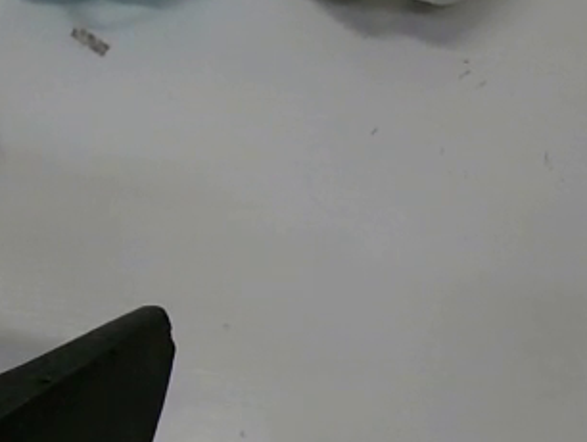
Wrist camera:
I'm trying to tell which is farther from the camera, point <225, 8> or point <75, 427>. -> point <225, 8>
I'm trying to tell which is farther from the camera, point <100, 431> or point <85, 254>. -> point <85, 254>
How far back from the lens is point <446, 221>? Round it. -> 47 cm
